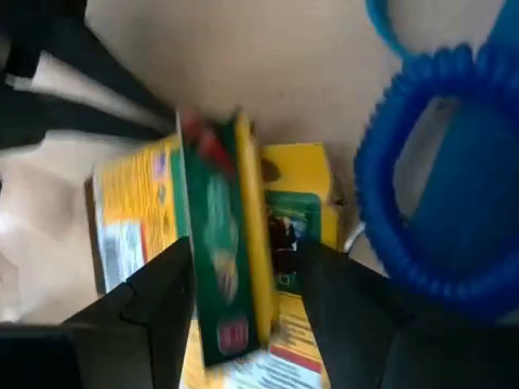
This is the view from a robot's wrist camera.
The gap between the jaw tips and the yellow-and-green pack at pixel <221, 259> is about 0.5in.
